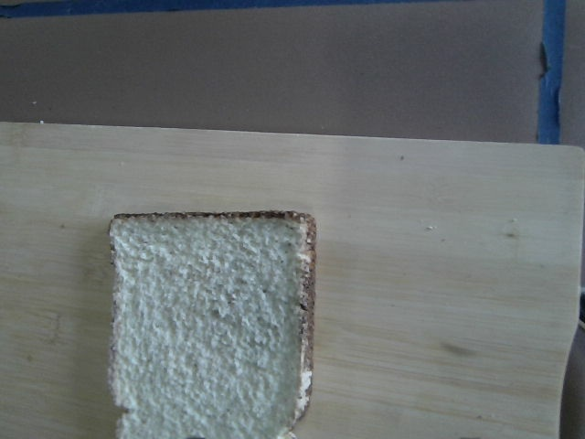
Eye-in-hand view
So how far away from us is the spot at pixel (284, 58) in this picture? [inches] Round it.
10 in
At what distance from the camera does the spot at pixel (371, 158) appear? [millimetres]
220 mm
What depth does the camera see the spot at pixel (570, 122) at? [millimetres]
210 mm
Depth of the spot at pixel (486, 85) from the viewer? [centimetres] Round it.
22 cm
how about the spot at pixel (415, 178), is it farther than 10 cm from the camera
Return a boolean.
True
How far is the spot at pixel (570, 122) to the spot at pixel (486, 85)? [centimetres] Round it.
4 cm
